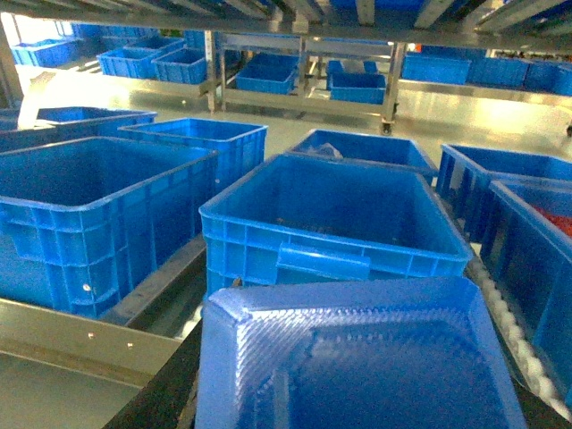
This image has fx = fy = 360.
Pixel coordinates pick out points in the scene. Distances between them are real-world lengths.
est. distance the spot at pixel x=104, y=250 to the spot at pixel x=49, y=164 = 384 mm
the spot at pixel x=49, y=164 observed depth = 721 mm
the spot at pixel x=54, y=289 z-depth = 464 mm
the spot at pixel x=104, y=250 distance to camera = 467 mm
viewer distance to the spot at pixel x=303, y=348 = 71 mm
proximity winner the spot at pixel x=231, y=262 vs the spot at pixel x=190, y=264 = the spot at pixel x=231, y=262
